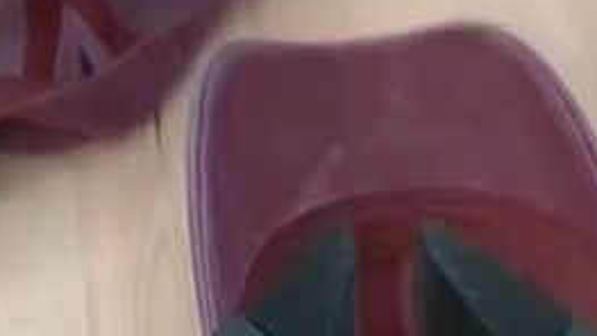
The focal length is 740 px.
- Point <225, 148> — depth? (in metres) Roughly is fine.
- ~0.28 m
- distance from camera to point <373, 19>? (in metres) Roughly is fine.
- ~0.34 m
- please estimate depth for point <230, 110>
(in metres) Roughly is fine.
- ~0.29 m
